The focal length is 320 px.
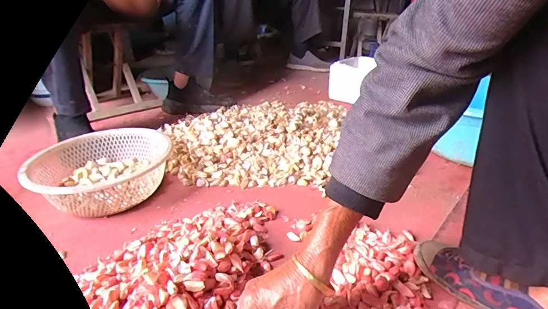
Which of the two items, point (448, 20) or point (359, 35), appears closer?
point (448, 20)

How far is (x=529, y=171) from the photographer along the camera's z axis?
0.292 metres

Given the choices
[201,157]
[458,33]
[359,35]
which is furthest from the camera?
[359,35]

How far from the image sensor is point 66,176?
733 millimetres

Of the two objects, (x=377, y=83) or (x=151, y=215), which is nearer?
(x=377, y=83)

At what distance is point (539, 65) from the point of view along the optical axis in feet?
0.813

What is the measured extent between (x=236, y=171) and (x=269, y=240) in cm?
24.3

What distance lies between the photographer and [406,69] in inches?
11.31

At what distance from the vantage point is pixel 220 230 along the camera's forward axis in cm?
52.0

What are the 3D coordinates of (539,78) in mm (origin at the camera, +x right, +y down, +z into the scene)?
(210, -60, 252)

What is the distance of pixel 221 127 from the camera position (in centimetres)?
87.8

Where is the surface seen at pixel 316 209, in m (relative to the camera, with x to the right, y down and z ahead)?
(0.084, 0.108, 0.631)

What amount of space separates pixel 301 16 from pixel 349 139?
4.915 ft

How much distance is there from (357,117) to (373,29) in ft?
6.409

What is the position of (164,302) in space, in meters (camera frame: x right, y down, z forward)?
(-0.126, 0.170, 0.367)

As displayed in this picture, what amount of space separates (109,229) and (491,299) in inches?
24.59

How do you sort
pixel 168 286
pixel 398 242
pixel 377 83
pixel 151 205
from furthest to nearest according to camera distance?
pixel 151 205 > pixel 398 242 > pixel 168 286 > pixel 377 83

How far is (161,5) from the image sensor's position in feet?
3.704

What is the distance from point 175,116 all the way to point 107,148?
0.433m

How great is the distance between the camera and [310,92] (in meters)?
1.407

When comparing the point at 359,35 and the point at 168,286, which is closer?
the point at 168,286

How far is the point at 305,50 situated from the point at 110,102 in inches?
41.19

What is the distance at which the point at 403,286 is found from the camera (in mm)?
426
